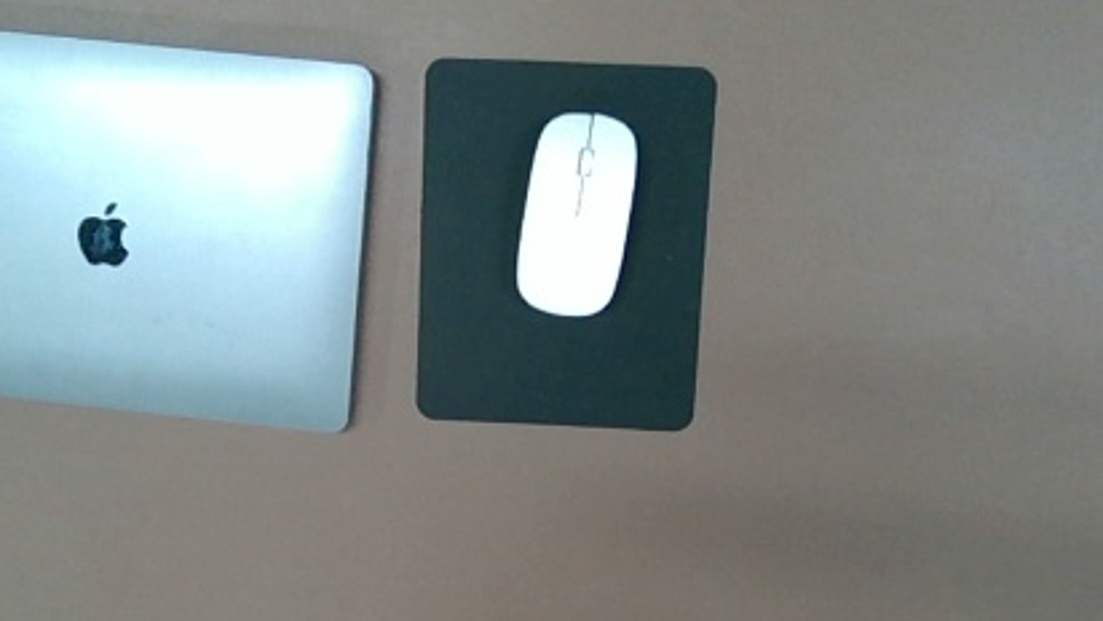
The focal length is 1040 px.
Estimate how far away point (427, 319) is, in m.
0.611
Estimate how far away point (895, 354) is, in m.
0.605
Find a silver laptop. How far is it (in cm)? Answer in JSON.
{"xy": [97, 223], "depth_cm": 60.2}
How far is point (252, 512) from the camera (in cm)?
63.5
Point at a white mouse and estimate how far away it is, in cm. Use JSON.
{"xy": [574, 234], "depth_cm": 58.4}
